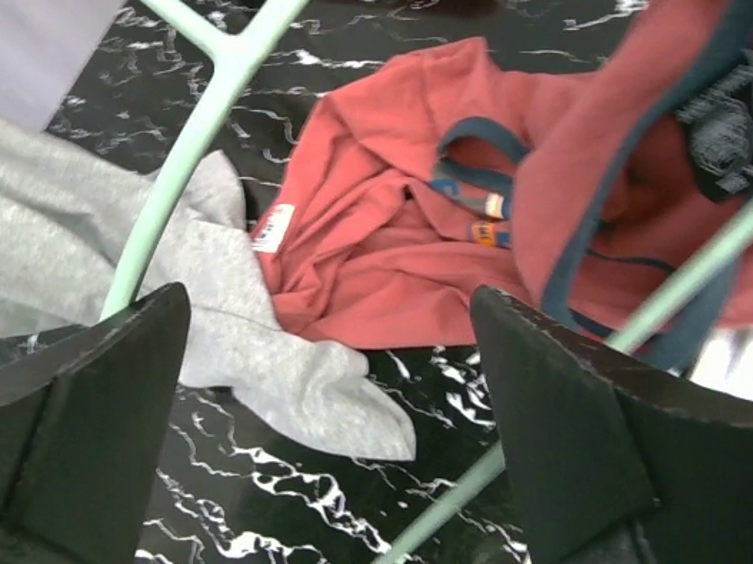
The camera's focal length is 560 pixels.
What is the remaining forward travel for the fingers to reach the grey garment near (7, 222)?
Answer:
Still 177 mm.
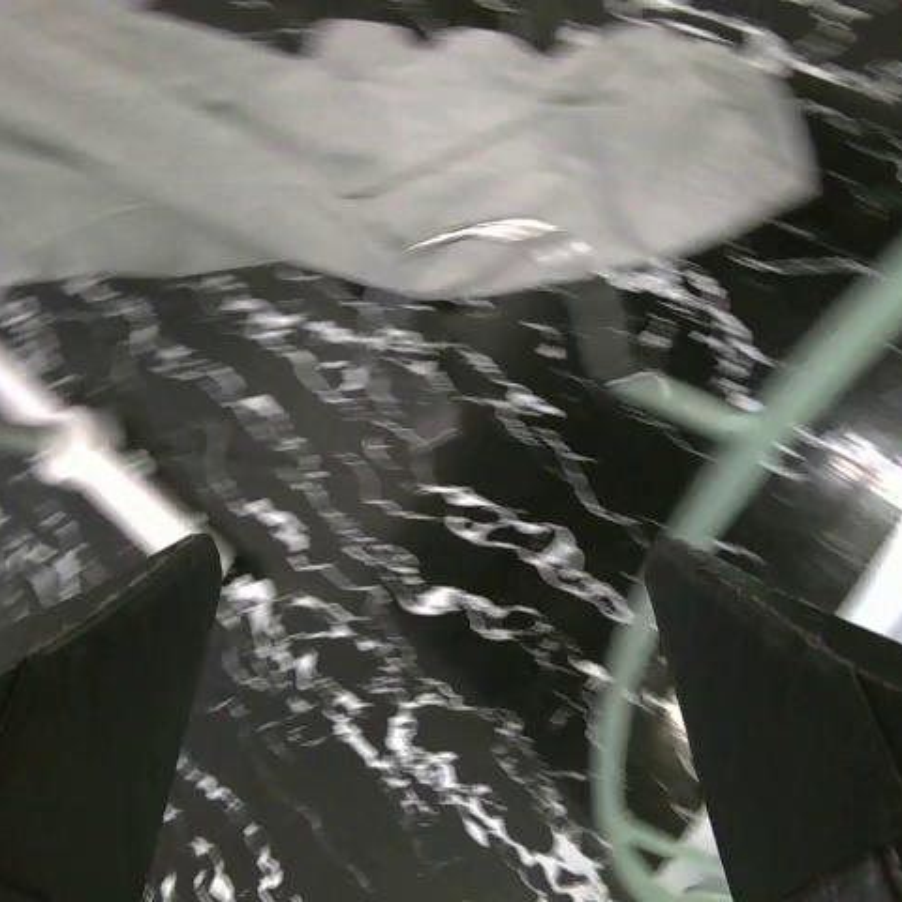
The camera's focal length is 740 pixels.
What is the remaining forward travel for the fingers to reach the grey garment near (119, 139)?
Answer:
Still 266 mm.
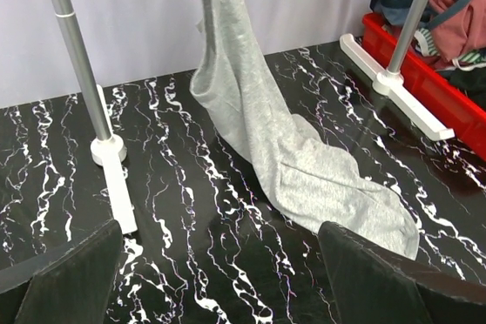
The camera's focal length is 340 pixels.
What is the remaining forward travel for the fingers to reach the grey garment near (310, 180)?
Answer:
Still 277 mm.
